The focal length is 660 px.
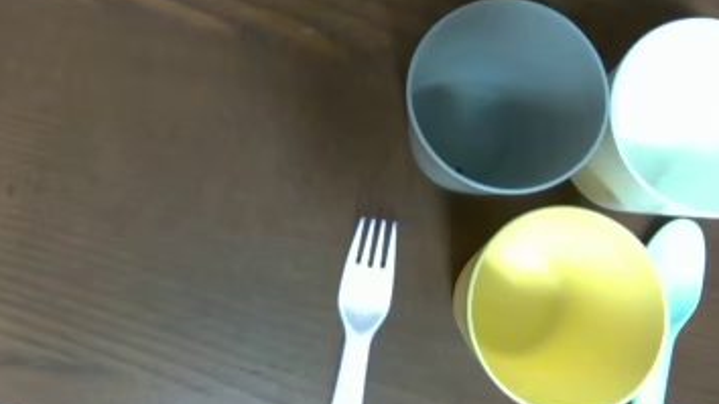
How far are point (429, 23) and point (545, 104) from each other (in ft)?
0.267

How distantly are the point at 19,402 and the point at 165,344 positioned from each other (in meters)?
0.078

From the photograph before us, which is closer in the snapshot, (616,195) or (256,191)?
(616,195)

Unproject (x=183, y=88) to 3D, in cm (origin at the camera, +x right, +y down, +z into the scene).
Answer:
(-9.0, -5.8, 33.5)

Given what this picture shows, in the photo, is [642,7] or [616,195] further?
[642,7]

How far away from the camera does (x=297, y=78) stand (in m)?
0.338

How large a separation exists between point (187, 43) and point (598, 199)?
8.60 inches

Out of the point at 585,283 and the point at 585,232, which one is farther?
the point at 585,283

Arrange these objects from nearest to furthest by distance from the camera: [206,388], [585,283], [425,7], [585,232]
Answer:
[585,232] < [585,283] < [206,388] < [425,7]

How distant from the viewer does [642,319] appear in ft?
0.837

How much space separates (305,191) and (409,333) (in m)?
0.087

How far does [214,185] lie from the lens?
0.330 metres

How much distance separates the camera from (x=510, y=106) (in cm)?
32.8

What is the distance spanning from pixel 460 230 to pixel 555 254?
48 millimetres

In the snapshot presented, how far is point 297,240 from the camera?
1.078ft

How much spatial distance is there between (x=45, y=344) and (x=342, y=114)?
18.7 centimetres

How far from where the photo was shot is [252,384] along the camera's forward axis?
1.049 ft

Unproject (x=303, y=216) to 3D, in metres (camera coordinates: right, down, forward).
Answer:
(-0.028, 0.007, 0.330)

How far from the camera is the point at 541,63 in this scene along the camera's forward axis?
0.938ft

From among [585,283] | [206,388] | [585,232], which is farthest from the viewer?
[206,388]

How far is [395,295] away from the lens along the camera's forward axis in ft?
1.075

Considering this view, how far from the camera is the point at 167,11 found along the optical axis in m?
0.339

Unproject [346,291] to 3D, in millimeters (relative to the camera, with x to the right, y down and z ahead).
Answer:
(-7, 44, 323)
